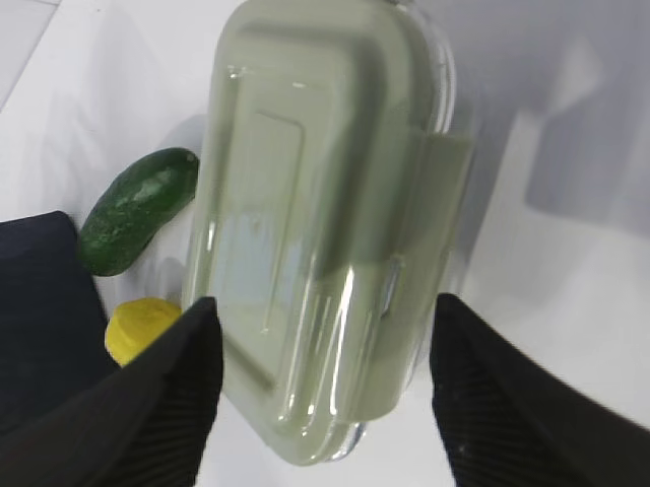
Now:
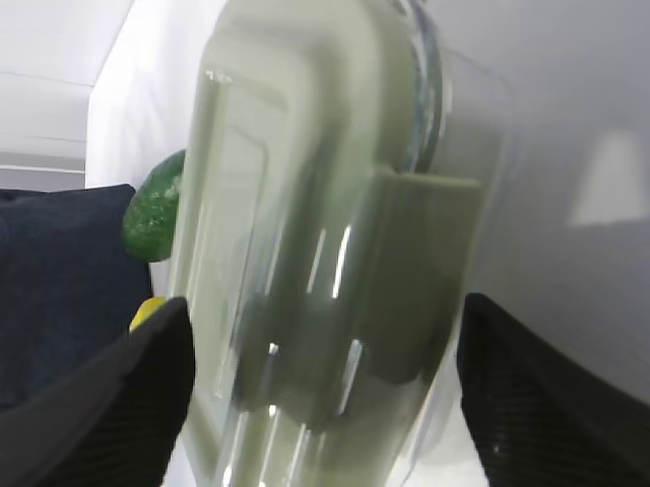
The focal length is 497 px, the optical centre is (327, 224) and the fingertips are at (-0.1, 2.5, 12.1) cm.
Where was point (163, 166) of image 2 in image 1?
[128, 173]
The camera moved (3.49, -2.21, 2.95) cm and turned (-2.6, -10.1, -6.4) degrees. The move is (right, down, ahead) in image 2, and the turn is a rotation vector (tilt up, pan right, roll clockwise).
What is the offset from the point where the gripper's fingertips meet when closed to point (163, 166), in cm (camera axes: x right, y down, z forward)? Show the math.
Same point in image 1: (128, 173)
Lens distortion: small
Corrected for the turn = (128, 173) rotated by (2.6, 10.1, 6.4) degrees = (230, 137)
Disparity in x = 230 - 163 = 67 px
Pixels from centre = 230 - 327 = -97 px
Depth = (focal length · move right - pixels from centre · move ahead) / disparity = (497 · 3.49 - (-97) · 2.95) / 67 = (1734.53 - (-286.15)) / 67 = 2020.68 / 67 = 30.2 cm
Right of the camera = (x - centre x) · depth / focal length = (163 - 327) · 30.2 / 497 = -10.0 cm
Down from the camera = (y - centre y) · depth / focal length = (166 - 224) · 30.2 / 497 = -3.5 cm
From the fingertips = (right, down, depth) - fingertips = (-10.0, -3.5, 30.2) - (-0.1, 2.5, 12.1) = (-9.9, -6.0, 18.1) cm
Is that point where the fingertips would close? no
